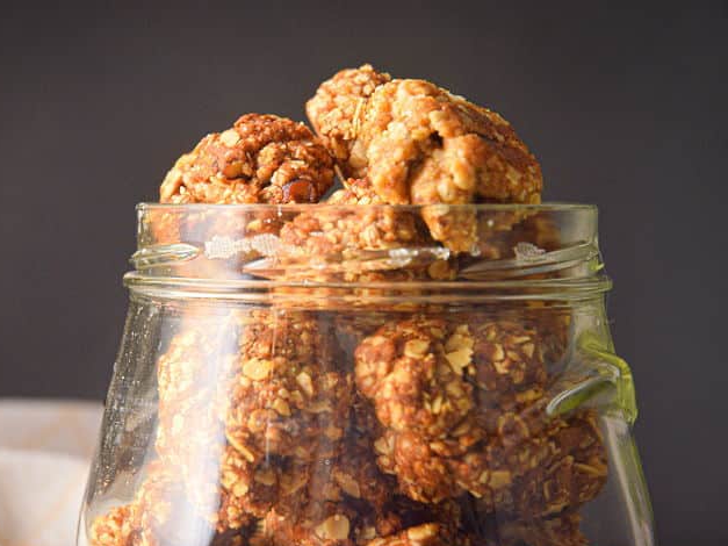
(1) From this photo, how wide is the golden brown cookie at (476,416)? Roughly is fine.
Solution: Just about 5 cm.
(2) How long is the jar mouth at (368,251), measured along its longest visible side? Roughly is fine.
Solution: Best guess, 9 cm.
(3) Need depth of the jar mouth at (368,251) from the camera. Roughly is fine.
Solution: It's about 32 cm away.
(4) What's the depth of the golden brown cookie at (476,416) in this frame? Roughly is fine.
Solution: The camera is 32 cm from the golden brown cookie at (476,416).
